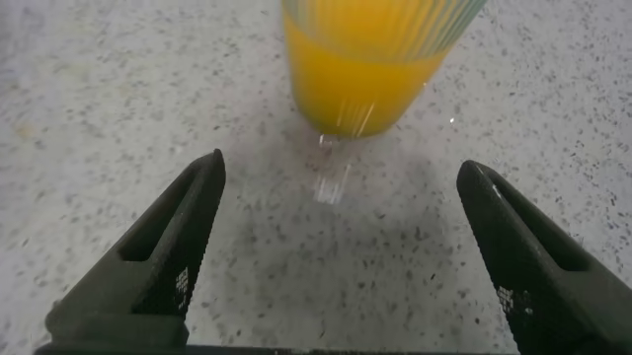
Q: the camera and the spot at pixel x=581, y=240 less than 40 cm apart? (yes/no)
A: Yes
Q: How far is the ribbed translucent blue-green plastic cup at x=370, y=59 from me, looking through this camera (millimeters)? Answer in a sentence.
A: The distance from the camera to the ribbed translucent blue-green plastic cup at x=370, y=59 is 117 mm.
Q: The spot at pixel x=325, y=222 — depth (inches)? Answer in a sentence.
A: In this image, the depth of the spot at pixel x=325, y=222 is roughly 6.4 in.
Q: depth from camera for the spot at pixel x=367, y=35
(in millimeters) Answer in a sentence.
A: The spot at pixel x=367, y=35 has a depth from the camera of 107 mm.
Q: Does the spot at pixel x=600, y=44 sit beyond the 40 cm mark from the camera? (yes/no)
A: No
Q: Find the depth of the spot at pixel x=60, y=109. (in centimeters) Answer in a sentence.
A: The camera is separated from the spot at pixel x=60, y=109 by 17.8 cm.
